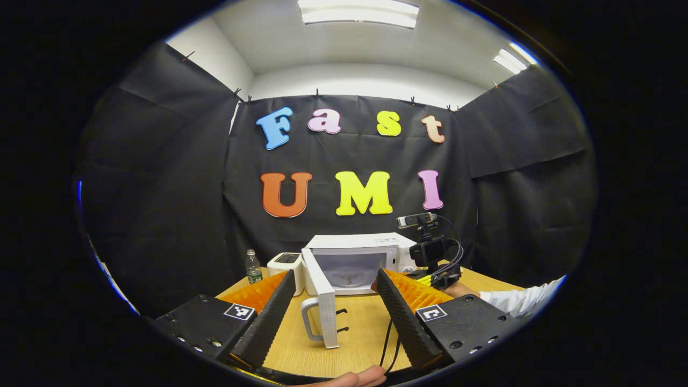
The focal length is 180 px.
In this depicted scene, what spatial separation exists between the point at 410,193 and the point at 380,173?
9.30 inches

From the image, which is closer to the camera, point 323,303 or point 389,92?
point 323,303

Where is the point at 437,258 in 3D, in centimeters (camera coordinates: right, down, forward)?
(21.4, 15.5, 31.5)

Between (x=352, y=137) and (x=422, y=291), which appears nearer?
(x=422, y=291)

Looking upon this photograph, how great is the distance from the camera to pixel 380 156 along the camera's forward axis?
41.14 inches

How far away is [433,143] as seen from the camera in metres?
1.053

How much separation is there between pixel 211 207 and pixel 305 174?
60.1 cm

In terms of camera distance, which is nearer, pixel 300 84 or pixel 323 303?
pixel 323 303

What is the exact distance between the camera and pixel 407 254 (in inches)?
20.52

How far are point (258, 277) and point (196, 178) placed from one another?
2.149 ft

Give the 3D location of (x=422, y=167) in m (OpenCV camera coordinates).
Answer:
(0.539, -0.220, 1.032)

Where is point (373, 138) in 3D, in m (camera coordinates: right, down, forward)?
(0.214, -0.435, 1.054)

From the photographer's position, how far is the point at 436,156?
40.67 inches

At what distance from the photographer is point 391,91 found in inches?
46.84

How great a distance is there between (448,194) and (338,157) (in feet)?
2.572

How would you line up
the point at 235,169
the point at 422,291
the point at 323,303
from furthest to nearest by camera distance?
the point at 235,169 → the point at 323,303 → the point at 422,291

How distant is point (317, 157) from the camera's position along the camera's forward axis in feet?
3.322

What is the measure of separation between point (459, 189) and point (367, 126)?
80.2 centimetres

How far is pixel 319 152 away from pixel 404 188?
0.588 meters

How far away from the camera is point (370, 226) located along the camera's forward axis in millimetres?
973

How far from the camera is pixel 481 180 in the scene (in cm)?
90.7

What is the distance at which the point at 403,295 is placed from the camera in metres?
0.095

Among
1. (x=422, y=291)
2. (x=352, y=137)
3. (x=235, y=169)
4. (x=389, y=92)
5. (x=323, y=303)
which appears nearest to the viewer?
(x=422, y=291)
